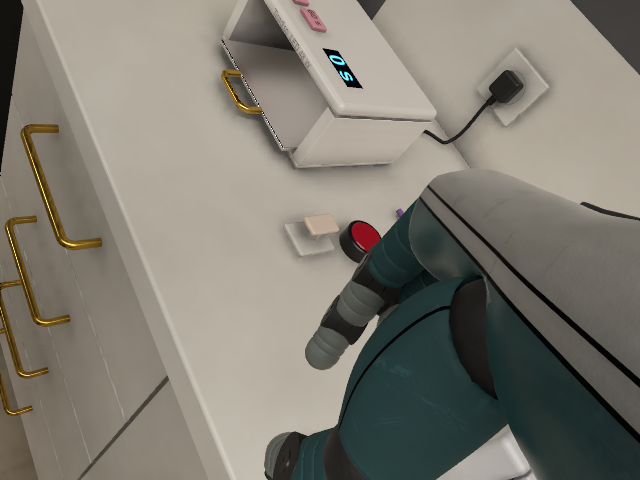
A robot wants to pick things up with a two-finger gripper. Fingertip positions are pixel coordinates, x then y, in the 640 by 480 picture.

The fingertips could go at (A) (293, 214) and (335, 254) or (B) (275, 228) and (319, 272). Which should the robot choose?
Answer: A

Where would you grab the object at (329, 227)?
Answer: [[301, 219], [320, 254]]

